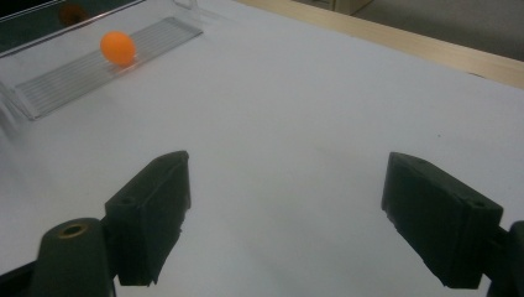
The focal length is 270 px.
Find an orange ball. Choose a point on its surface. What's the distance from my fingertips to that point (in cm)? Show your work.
Where the fingertips would meet: pixel (282, 164), depth ≈ 11.2 cm
Orange ball: pixel (118, 48), depth ≈ 33.4 cm
Ahead = object depth - fingertip depth = 33.4 - 11.2 = 22.2 cm
Right of the fingertips ≈ -18.8 cm
Down from the fingertips ≈ -13.1 cm
Total distance = √(ahead² + right² + down²) = √(22.2² + (-18.8)² + (-13.1)²) = 31.9 cm
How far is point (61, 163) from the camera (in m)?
0.257
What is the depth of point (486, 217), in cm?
6.3
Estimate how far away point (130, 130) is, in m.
0.280
